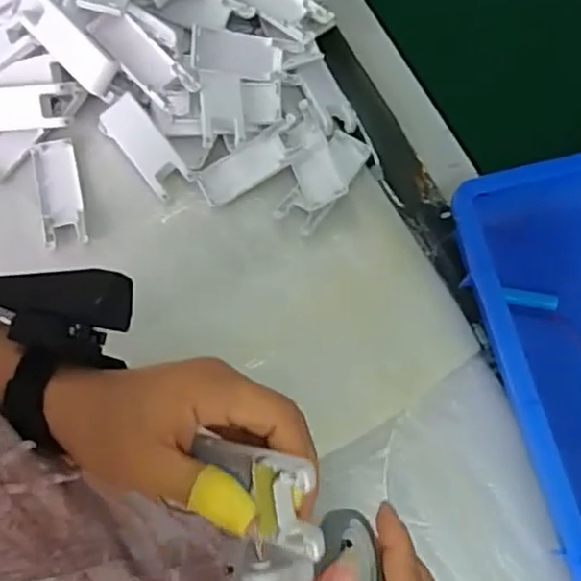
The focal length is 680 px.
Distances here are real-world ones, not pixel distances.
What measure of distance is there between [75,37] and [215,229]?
212mm

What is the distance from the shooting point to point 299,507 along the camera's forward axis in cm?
29.7

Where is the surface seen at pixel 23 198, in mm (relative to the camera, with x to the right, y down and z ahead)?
(-244, -84, 613)

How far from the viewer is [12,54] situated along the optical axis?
61.7cm

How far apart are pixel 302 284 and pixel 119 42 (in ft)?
0.892

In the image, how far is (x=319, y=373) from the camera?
577 mm

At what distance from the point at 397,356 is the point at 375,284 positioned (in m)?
0.065

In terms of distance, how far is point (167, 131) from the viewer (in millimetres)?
614

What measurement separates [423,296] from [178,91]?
0.288 meters

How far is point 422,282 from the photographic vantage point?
59.1cm

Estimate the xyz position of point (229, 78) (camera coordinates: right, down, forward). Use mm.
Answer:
(-55, -190, 605)

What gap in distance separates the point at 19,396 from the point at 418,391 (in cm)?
34.3

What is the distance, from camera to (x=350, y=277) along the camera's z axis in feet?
1.942

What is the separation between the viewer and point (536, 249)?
1.967ft

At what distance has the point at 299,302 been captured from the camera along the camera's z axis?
1.943 ft

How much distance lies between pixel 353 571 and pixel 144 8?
0.501 metres

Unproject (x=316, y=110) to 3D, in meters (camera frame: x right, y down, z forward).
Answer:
(0.023, -0.164, 0.621)

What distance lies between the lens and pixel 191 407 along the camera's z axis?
0.966 ft
